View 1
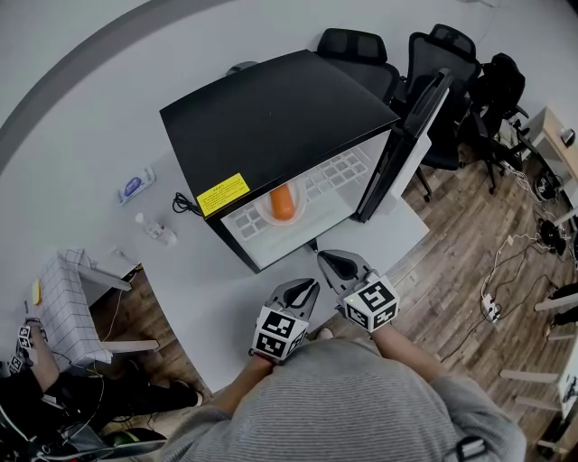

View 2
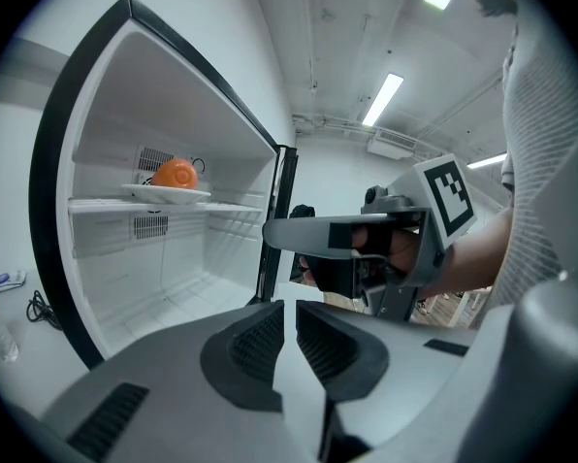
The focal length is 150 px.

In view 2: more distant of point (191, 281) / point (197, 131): point (191, 281)
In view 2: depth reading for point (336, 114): 2.45 m
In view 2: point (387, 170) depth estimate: 3.00 m
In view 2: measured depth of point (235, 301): 0.37 m
